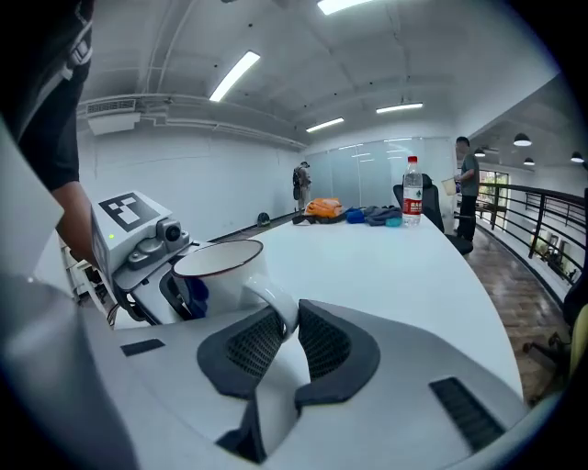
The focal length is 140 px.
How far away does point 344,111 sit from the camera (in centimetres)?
380.8

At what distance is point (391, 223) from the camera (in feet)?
1.310

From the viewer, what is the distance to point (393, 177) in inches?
149.05

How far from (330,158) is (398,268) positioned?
5.651 metres

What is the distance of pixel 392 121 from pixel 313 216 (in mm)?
5432

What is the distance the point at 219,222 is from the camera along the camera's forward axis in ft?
11.558

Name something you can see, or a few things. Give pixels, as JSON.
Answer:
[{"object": "water bottle", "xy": [412, 190]}]

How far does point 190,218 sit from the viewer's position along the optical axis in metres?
2.957

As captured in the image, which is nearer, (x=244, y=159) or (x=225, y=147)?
(x=225, y=147)

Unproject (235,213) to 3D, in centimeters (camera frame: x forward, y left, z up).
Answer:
(385.2, 161.4, 55.1)

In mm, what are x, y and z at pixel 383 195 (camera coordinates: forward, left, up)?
(4166, -3152, 1248)

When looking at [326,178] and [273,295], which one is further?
[326,178]

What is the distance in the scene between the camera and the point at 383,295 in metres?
0.168

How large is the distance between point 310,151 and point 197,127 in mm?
4244

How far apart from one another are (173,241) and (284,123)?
17.278 ft

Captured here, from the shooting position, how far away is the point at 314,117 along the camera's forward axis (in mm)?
4226

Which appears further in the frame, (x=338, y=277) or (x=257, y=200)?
(x=257, y=200)

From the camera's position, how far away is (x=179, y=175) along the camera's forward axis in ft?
8.601
